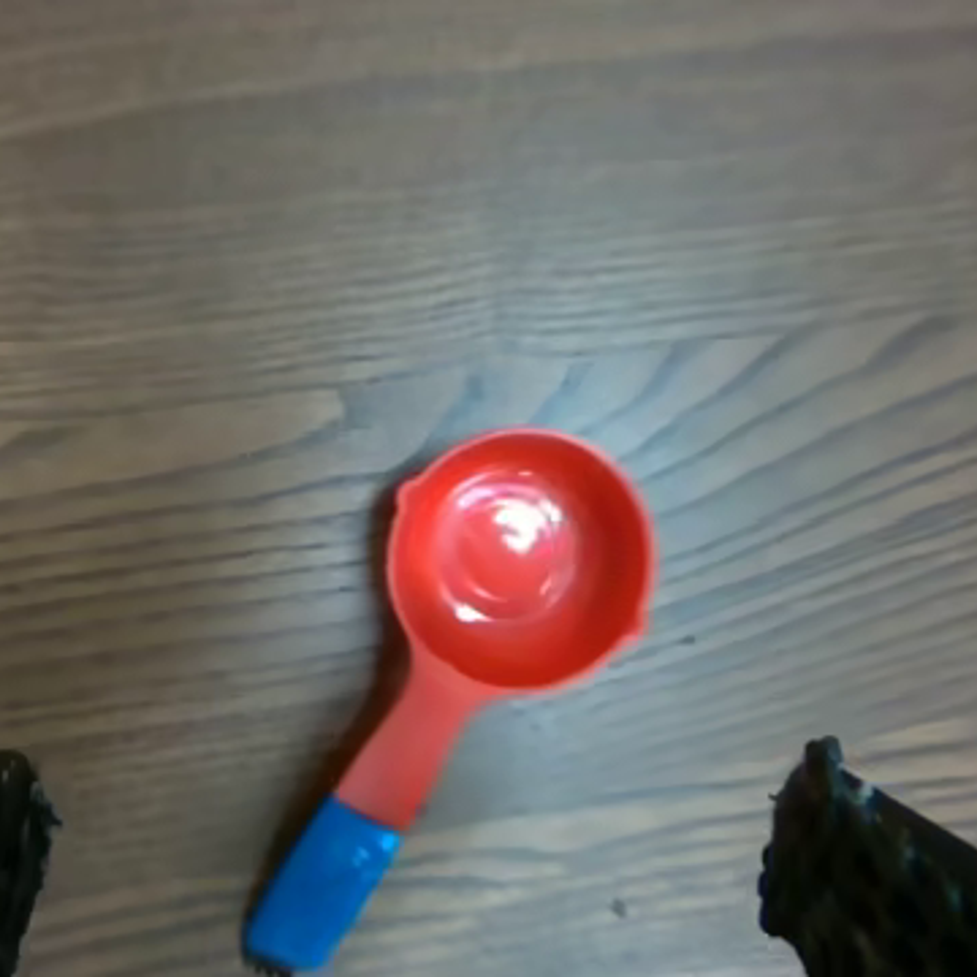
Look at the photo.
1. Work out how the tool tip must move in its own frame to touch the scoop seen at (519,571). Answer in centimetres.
right 2.5 cm, down 4.5 cm, forward 12.1 cm
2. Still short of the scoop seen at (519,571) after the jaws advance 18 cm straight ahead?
no
